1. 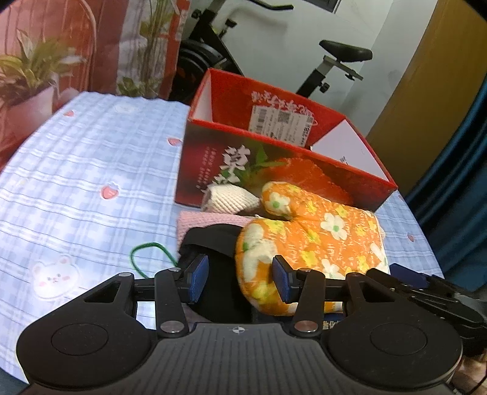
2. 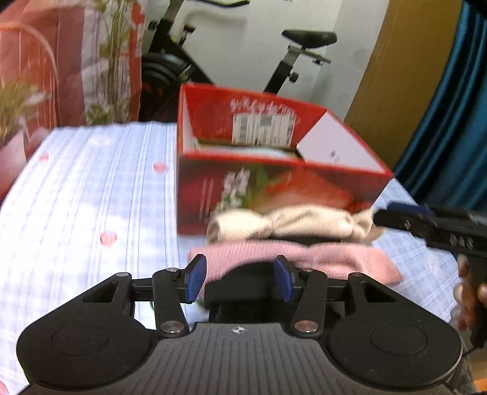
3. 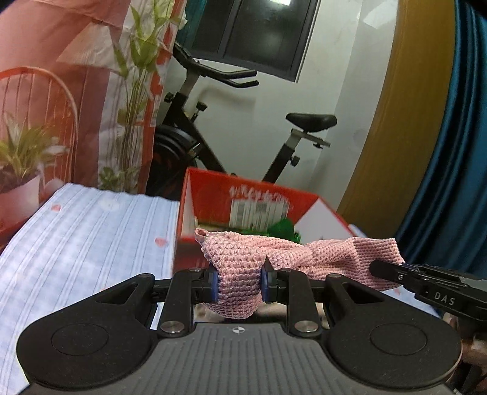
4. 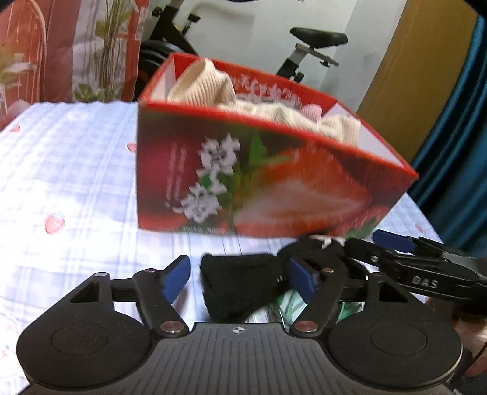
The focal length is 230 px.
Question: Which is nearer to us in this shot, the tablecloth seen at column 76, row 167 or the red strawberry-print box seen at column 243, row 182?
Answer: the red strawberry-print box

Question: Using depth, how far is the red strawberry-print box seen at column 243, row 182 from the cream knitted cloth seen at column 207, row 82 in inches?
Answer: approximately 4.3 in

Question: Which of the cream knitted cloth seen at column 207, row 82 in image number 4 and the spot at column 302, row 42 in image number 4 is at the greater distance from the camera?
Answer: the spot at column 302, row 42 in image number 4

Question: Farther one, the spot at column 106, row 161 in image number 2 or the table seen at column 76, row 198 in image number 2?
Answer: the spot at column 106, row 161 in image number 2

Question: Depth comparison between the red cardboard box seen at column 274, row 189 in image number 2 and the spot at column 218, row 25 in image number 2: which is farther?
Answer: the spot at column 218, row 25 in image number 2

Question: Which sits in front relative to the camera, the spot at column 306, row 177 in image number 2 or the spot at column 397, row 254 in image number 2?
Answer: the spot at column 306, row 177 in image number 2

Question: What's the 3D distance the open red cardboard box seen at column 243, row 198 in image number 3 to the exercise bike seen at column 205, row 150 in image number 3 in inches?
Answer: approximately 27.6 in

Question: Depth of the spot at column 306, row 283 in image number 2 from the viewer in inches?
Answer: approximately 3.5 in

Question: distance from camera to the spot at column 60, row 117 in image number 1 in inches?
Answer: approximately 13.6 in

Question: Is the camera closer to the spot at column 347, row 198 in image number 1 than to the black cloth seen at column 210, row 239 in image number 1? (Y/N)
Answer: N

